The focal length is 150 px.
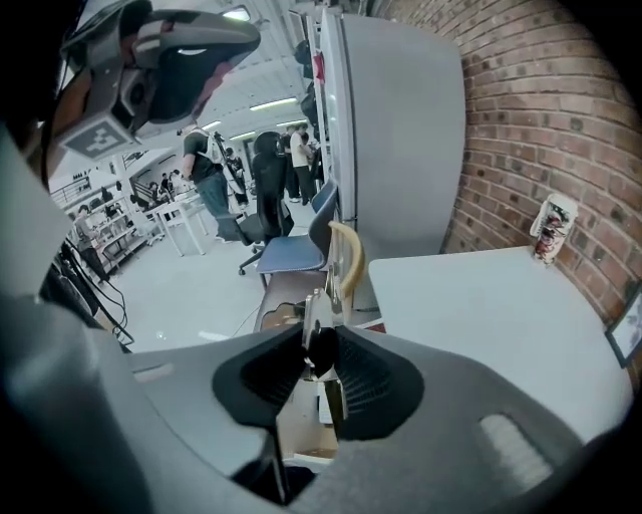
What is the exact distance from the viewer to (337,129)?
0.422m

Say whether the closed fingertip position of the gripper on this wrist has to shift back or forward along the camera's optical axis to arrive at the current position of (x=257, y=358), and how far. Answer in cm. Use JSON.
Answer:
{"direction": "back", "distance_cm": 4.7}

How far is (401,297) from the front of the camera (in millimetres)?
201

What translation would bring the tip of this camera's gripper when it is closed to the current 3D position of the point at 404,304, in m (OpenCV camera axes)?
(0.125, 0.022, 0.084)

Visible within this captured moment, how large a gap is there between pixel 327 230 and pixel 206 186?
1503mm

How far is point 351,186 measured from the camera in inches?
20.22

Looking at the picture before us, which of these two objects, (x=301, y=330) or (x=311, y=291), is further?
(x=311, y=291)

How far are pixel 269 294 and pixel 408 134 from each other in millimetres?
827

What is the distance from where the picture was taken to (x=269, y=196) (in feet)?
3.412

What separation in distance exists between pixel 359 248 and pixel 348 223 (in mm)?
216

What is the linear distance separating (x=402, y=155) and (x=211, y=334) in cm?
151.7

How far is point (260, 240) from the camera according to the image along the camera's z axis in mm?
1121

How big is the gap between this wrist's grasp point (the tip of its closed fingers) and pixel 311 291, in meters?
0.536

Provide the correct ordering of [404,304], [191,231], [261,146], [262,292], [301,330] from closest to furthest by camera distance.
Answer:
1. [301,330]
2. [404,304]
3. [261,146]
4. [262,292]
5. [191,231]

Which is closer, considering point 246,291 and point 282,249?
point 282,249

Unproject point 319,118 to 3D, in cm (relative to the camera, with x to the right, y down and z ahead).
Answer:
(-0.5, -79.7, 74.3)

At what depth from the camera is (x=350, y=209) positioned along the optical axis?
0.557m

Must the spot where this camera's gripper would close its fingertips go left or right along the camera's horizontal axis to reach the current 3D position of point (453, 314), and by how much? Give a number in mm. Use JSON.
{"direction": "right", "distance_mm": 190}

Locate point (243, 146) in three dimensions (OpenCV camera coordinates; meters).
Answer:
(-2.277, -3.114, 3.674)

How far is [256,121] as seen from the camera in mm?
3417

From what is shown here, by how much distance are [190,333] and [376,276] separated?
1415 millimetres

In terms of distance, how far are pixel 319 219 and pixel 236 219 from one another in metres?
0.696

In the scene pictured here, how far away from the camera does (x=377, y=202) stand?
0.548 meters

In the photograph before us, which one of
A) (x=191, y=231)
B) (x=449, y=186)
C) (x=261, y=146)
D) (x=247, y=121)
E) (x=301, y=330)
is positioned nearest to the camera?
(x=301, y=330)

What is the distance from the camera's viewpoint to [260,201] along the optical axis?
0.983 m

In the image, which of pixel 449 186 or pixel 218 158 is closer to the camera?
pixel 449 186

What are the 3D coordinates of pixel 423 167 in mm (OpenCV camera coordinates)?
(389, -317, 463)
